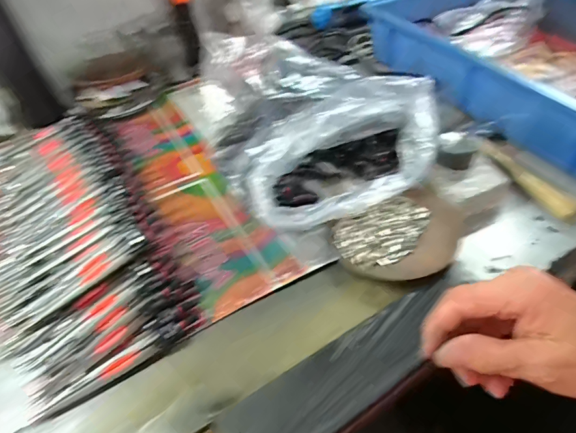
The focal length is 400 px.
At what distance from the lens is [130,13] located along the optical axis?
0.638 metres

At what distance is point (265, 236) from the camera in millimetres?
383

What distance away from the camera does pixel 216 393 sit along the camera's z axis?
28.7 centimetres

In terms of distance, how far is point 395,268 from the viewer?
0.333 meters

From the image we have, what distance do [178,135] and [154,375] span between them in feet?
1.081

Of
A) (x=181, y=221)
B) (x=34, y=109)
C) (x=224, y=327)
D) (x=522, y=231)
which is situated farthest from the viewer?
(x=34, y=109)

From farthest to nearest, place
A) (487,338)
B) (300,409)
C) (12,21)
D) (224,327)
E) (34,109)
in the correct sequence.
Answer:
1. (34,109)
2. (12,21)
3. (224,327)
4. (300,409)
5. (487,338)

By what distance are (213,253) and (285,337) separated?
0.355ft

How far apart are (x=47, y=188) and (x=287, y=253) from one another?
268mm

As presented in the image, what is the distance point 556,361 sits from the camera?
8.41 inches

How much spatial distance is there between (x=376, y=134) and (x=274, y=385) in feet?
0.939

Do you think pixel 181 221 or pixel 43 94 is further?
pixel 43 94

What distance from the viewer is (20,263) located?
367mm

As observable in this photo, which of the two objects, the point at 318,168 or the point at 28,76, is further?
the point at 28,76

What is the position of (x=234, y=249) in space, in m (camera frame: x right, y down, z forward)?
(-0.050, 0.031, 0.374)

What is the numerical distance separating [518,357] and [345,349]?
116mm

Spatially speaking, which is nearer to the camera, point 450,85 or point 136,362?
point 136,362

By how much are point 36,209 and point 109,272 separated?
0.143 meters

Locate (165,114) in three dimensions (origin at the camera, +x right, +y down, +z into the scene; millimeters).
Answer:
(-176, -146, 568)

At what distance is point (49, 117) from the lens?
0.570 m

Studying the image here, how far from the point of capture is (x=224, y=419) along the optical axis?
10.53 inches

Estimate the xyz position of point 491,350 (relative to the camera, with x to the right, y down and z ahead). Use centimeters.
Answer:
(11.7, 7.7, 22.9)

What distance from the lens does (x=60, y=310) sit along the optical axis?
324 millimetres
